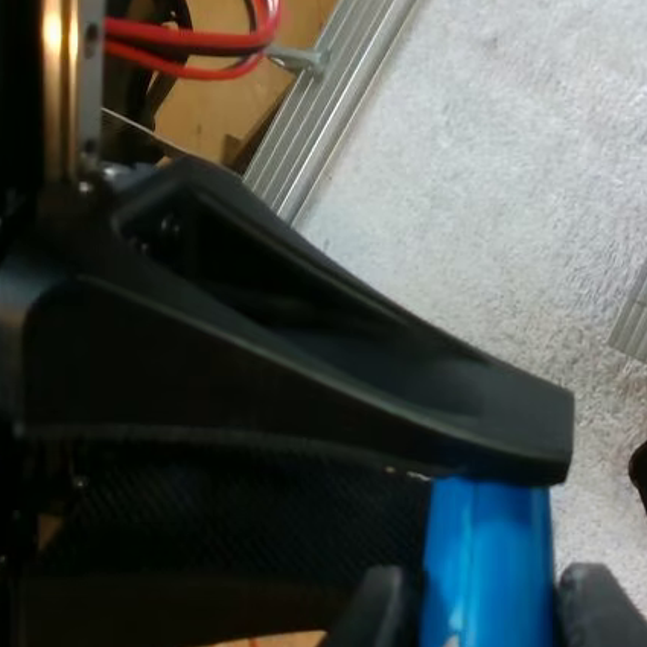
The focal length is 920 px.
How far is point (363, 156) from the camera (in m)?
0.579
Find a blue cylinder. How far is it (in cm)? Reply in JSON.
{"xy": [489, 634], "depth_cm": 9.7}
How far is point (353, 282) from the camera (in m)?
0.152
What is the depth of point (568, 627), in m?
0.098
